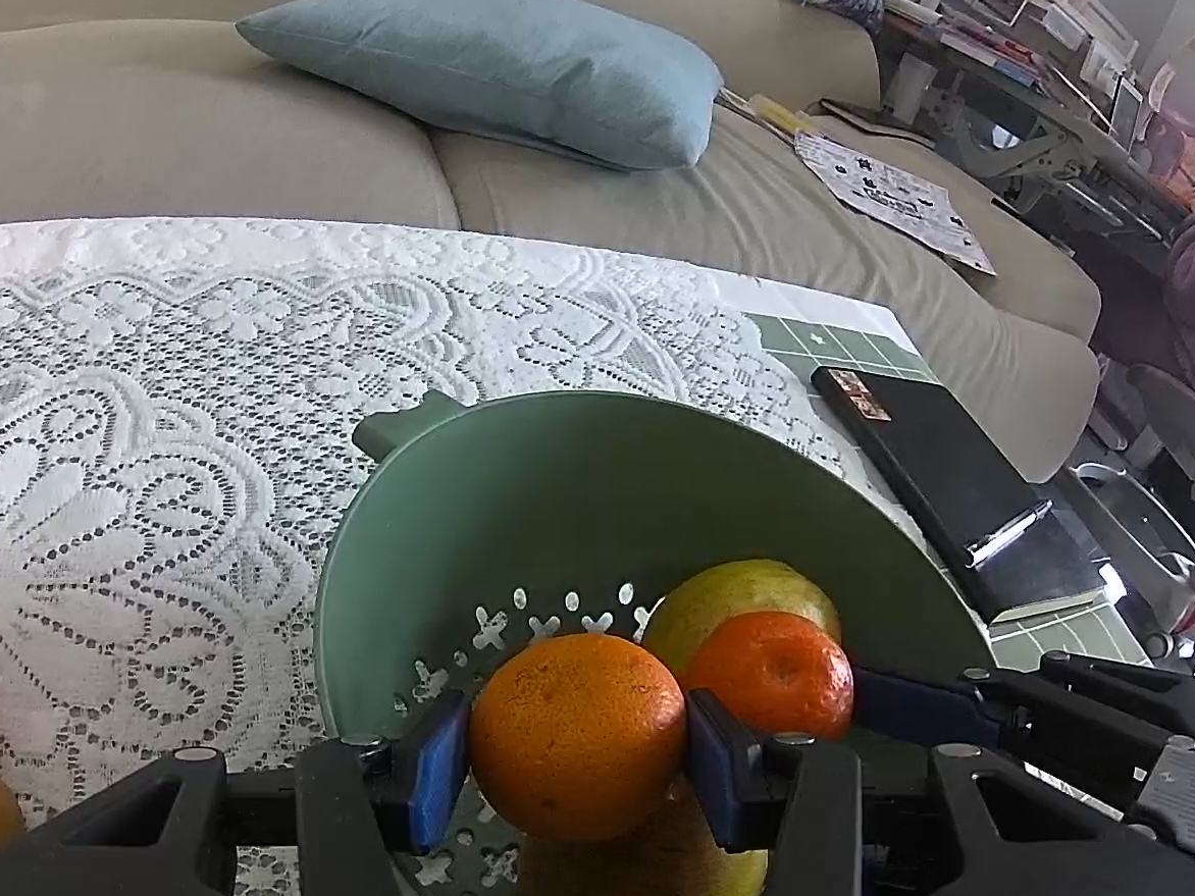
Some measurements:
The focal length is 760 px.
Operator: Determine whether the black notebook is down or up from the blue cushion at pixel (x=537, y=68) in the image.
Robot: Down
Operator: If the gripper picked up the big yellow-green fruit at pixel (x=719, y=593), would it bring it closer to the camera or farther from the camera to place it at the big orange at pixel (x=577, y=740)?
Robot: Closer
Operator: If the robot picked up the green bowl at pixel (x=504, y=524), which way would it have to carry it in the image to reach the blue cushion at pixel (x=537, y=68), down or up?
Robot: Up
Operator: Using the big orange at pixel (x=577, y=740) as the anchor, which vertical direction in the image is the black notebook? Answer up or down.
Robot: Up
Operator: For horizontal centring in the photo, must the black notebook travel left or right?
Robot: Left
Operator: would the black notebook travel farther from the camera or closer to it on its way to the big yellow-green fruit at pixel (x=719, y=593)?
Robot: Closer
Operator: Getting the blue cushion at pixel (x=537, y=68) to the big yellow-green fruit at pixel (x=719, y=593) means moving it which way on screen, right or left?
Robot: Right
